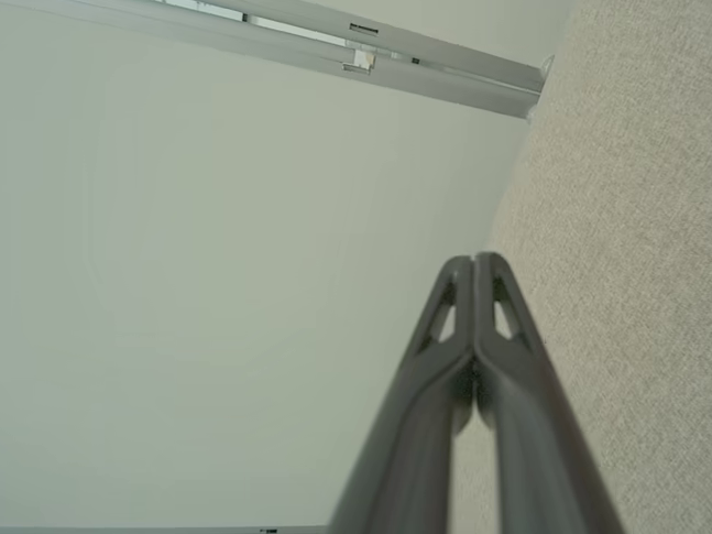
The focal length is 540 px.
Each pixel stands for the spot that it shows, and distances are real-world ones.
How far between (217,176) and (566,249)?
49.6 centimetres

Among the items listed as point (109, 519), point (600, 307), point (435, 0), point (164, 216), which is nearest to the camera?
point (600, 307)

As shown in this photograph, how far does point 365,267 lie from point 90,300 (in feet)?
1.213

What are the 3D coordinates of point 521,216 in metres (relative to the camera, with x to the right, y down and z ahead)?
(0.131, -0.040, 0.418)

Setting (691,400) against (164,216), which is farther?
(164,216)

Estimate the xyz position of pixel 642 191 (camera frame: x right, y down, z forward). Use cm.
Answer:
(15.2, -4.0, 26.7)

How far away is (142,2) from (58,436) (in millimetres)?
669

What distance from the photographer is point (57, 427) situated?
91.9cm

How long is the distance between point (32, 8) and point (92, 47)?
2.58 inches

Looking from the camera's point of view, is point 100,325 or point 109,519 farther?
point 109,519

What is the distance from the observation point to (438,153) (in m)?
0.695

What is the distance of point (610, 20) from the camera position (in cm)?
32.0

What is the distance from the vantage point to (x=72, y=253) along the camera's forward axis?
30.17 inches

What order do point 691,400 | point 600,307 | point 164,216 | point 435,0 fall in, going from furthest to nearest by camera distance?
point 164,216
point 435,0
point 600,307
point 691,400

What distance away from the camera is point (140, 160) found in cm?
70.2

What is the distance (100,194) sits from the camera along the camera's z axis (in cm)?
72.5

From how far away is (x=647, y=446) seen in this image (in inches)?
9.38

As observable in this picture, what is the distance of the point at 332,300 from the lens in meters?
0.814

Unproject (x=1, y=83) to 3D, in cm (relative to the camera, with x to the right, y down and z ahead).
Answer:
(-39.2, -20.7, 65.5)

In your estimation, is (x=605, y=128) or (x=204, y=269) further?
(x=204, y=269)

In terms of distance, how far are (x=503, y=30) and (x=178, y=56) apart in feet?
1.235

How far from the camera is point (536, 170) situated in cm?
40.6

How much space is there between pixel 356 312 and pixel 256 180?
9.61 inches
